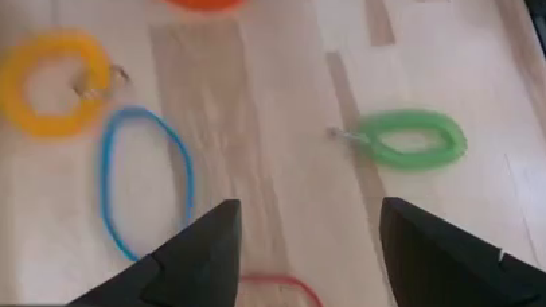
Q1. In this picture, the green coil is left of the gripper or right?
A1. Right.

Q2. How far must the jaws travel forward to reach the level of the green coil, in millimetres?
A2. 122 mm.

